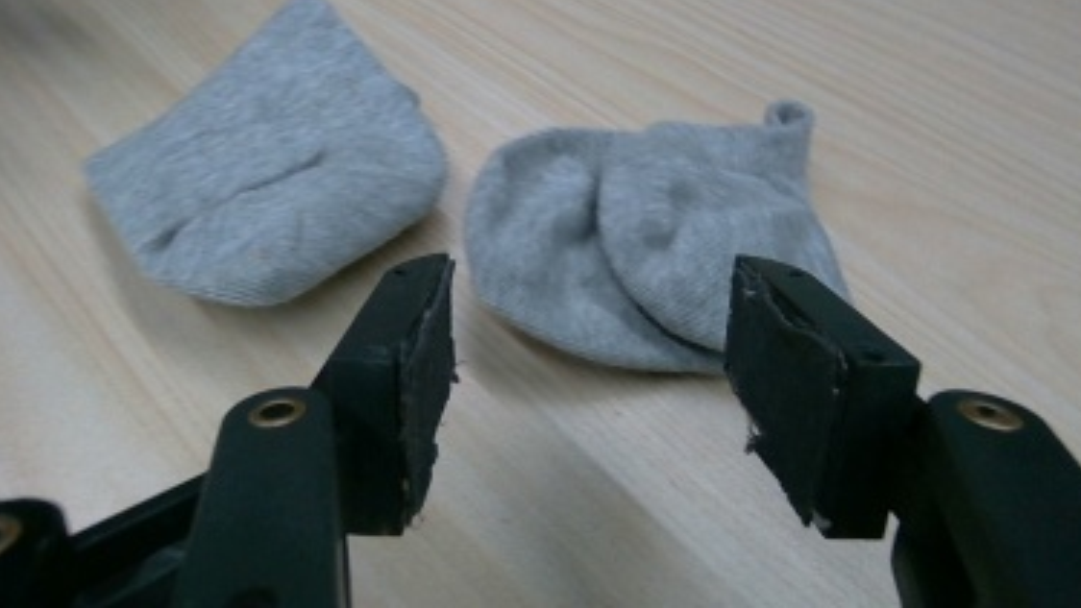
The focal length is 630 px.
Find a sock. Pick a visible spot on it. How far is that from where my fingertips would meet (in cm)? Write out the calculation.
Where the fingertips would meet: at (584, 310), depth: about 11.2 cm
Sock: at (283, 171), depth: about 15.5 cm
Forward = object depth - fingertip depth = 15.5 - 11.2 = 4.3 cm
Right of the fingertips: about -7.1 cm
Down from the fingertips: about -3.1 cm
Straight-line distance = sqrt(forward^2 + right^2 + down^2) = sqrt(4.3^2 + (-7.1)^2 + (-3.1)^2) = 8.9 cm
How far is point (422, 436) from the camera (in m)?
0.078
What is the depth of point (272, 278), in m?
0.138
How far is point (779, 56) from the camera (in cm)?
22.3
